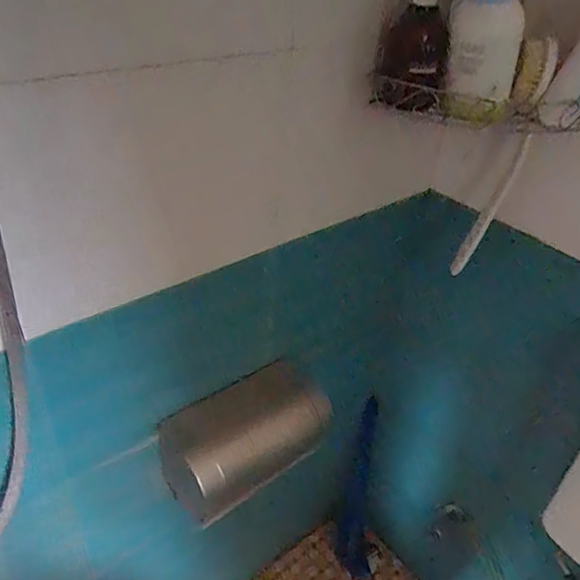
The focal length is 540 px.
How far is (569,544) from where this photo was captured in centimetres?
85.1

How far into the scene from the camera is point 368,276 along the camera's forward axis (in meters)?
0.931

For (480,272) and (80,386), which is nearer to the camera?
(80,386)

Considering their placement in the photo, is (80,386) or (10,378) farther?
(80,386)

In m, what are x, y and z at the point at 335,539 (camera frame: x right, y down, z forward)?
(0.109, 0.596, 1.286)

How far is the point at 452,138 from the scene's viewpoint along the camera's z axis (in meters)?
0.745

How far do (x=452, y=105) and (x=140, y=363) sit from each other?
48.9 centimetres

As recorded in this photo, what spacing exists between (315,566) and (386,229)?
0.854m

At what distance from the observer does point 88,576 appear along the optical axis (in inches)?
33.63

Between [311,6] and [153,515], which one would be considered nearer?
[311,6]

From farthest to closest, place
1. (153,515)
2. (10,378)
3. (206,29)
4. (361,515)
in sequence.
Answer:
(361,515), (153,515), (10,378), (206,29)

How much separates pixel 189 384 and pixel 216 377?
42 millimetres

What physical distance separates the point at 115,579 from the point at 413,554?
26.67 inches

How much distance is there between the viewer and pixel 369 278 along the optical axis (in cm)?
93.6

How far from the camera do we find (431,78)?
2.059 ft

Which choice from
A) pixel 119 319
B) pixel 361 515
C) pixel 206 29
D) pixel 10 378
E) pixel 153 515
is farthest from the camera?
pixel 361 515

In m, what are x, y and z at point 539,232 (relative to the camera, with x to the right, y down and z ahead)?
(0.363, -0.084, 0.782)

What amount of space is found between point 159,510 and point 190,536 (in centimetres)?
14.4

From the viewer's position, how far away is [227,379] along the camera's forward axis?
0.791m

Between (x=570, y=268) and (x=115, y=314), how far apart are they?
0.640 metres

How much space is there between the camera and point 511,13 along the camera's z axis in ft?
1.863

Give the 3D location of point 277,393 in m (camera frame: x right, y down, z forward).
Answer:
(-0.019, 0.156, 0.808)

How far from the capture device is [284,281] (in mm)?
875
